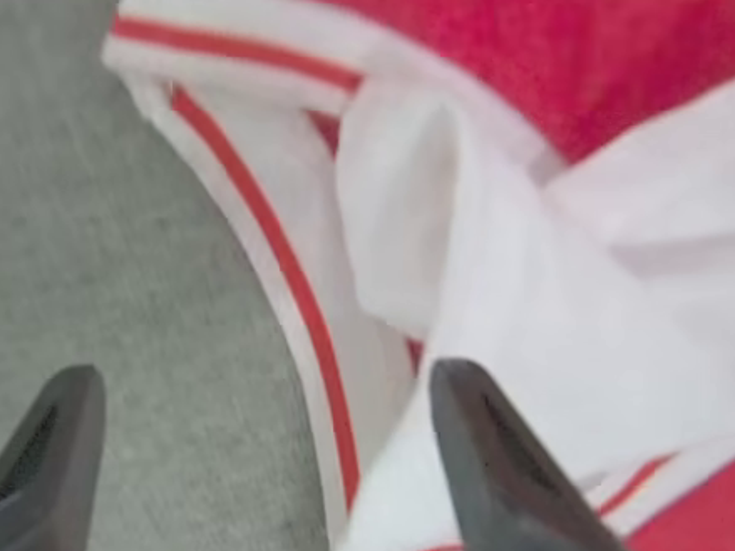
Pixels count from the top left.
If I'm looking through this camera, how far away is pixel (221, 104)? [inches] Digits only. 6.1
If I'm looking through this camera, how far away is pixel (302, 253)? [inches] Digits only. 6.5
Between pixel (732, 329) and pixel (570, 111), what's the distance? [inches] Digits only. 2.2
